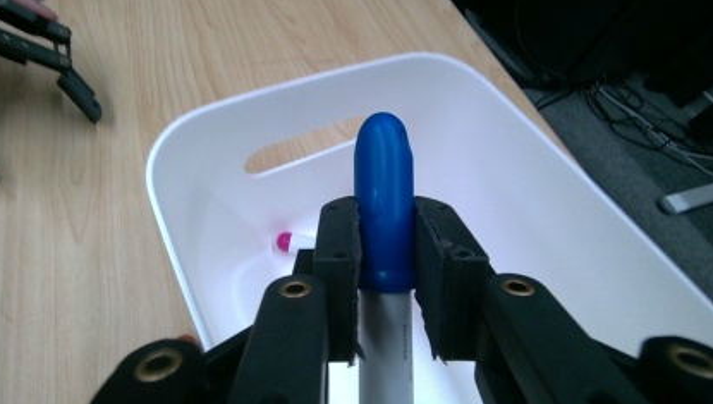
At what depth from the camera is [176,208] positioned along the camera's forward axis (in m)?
0.16

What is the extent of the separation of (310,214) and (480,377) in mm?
223

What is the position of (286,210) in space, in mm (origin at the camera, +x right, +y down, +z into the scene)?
(-50, 6, 266)

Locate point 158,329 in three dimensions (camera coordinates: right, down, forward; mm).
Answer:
(-130, 84, 242)

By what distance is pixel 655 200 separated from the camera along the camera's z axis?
1.41 m

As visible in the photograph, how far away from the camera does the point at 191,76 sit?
362mm

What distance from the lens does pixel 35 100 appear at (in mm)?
311

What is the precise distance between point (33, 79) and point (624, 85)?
2.20m

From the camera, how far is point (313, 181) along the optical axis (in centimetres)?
25.4

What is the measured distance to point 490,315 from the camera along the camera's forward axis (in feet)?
0.23

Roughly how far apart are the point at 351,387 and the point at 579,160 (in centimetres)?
150.2

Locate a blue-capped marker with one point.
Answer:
[382,202]

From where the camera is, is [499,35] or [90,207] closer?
[90,207]

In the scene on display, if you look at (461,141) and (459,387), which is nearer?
(461,141)

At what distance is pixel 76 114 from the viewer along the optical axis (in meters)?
0.31

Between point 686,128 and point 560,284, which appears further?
point 686,128

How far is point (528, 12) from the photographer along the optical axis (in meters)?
1.39
